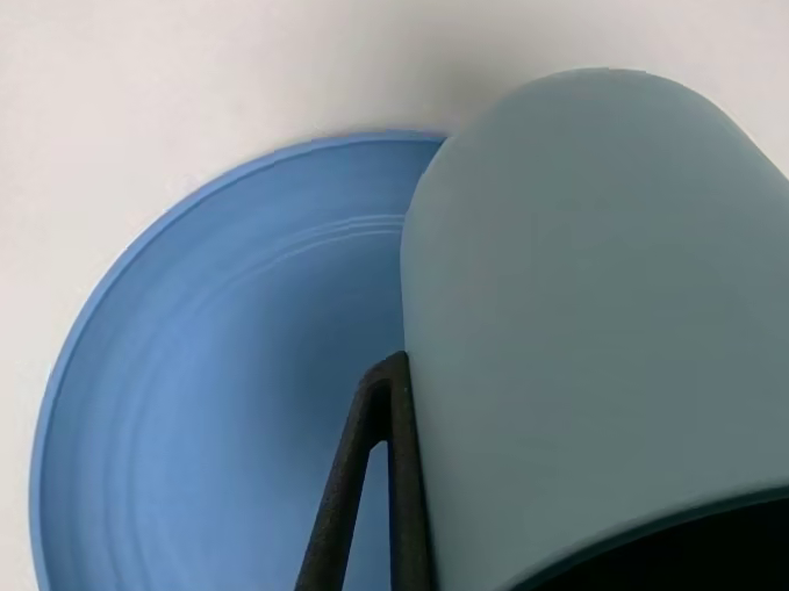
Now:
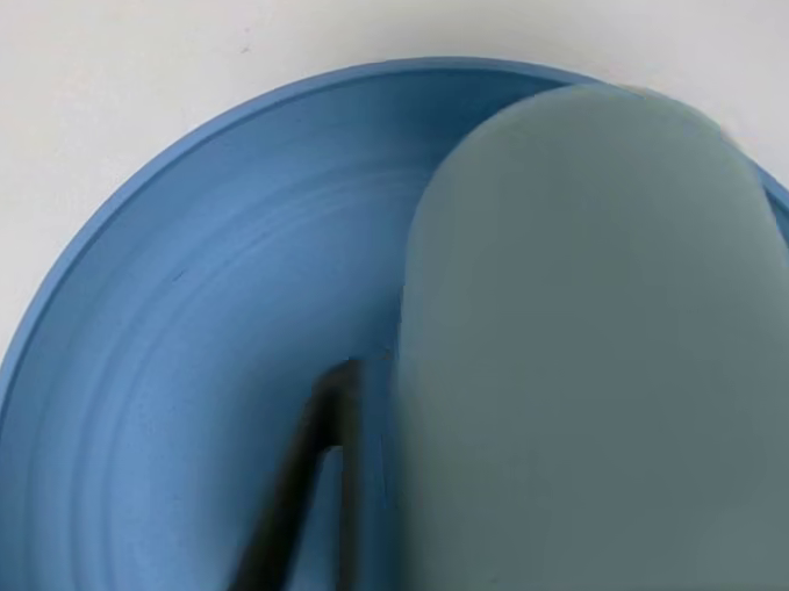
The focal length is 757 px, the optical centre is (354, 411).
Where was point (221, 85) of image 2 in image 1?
[219, 141]
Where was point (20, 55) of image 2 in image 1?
[51, 114]
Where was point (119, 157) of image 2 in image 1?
[135, 202]
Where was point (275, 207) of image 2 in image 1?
[264, 248]
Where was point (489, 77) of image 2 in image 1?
[434, 148]
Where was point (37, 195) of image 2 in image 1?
[68, 234]
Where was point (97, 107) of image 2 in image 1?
[116, 159]
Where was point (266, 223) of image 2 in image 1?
[257, 261]
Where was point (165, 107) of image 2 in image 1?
[173, 160]
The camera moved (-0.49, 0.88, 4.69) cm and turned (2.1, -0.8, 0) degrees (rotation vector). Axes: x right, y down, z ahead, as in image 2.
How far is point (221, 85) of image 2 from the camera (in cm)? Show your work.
Same point in image 1: (219, 141)
Lens distortion: small
With the camera's turn undone = (219, 141) rotated by (-2.1, 0.8, 0) degrees = (231, 172)
Parallax in y = 172 - 85 = 87 px
Pixels from centre = 172 - 411 = -239 px
Depth = (focal length * move down - pixels from centre * move ahead) / parallax = (757 * 0.88 - (-239) * 4.69) / 87 = (666.16 - (-1120.91)) / 87 = 1787.07 / 87 = 20.5 cm
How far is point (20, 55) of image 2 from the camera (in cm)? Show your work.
Same point in image 1: (51, 114)
Lens distortion: small
With the camera's turn undone = (51, 114) rotated by (-2.1, 0.8, 0) degrees = (67, 147)
Parallax in y = 147 - 55 = 92 px
Pixels from centre = 147 - 411 = -264 px
Depth = (focal length * move down - pixels from centre * move ahead) / parallax = (757 * 0.88 - (-264) * 4.69) / 92 = (666.16 - (-1238.16)) / 92 = 1904.32 / 92 = 20.7 cm
